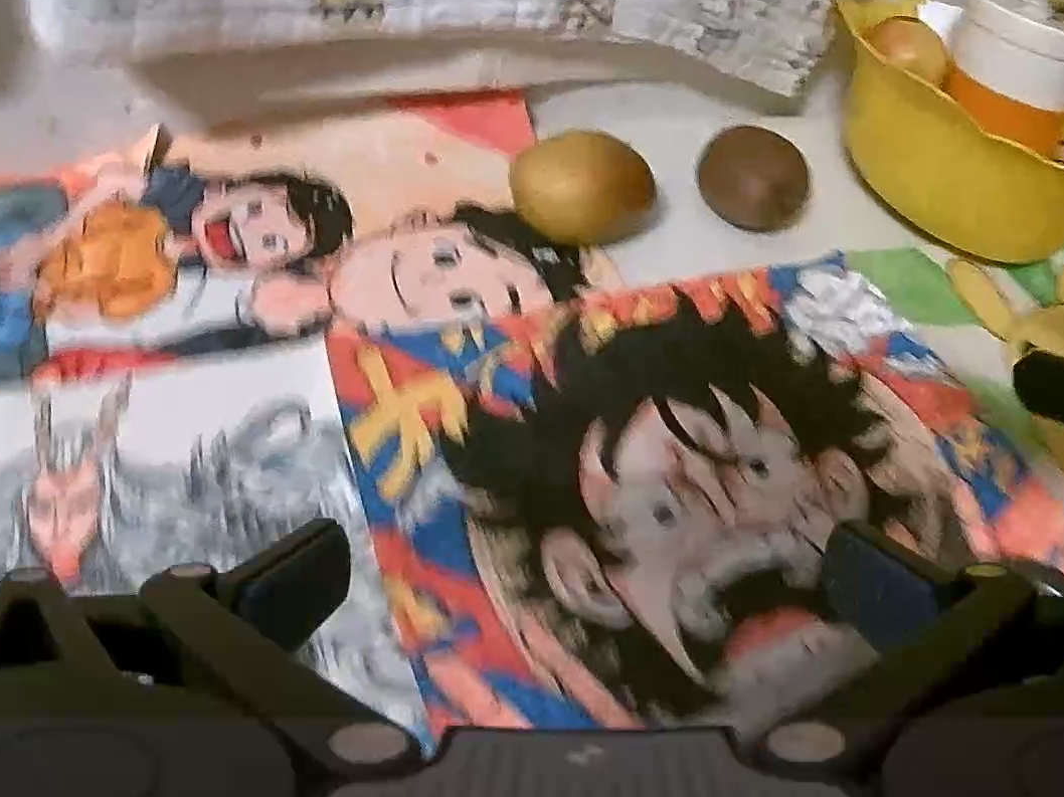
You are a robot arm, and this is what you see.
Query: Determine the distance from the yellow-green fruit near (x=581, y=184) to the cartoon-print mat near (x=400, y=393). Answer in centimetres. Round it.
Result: 12 centimetres
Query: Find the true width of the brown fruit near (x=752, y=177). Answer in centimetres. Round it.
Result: 6 centimetres
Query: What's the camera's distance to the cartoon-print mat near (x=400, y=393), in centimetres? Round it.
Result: 27 centimetres
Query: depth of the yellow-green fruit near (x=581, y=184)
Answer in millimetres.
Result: 322 millimetres
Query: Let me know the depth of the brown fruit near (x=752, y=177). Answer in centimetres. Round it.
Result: 37 centimetres
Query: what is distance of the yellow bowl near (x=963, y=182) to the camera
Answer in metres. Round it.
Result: 0.36 metres
